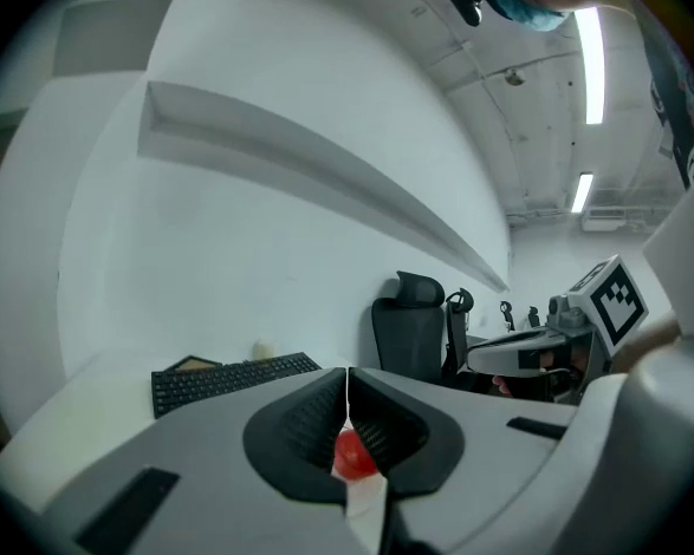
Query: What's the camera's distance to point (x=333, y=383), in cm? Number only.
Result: 9.2
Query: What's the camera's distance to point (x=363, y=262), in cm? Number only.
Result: 79.4
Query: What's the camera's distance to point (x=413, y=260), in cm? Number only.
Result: 101.8
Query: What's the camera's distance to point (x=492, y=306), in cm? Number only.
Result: 247.9
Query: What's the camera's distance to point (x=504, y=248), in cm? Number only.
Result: 250.8
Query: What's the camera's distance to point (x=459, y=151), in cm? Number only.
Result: 126.0
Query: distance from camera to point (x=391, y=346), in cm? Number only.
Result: 76.4
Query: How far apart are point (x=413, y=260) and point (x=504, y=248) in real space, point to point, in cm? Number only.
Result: 280.1
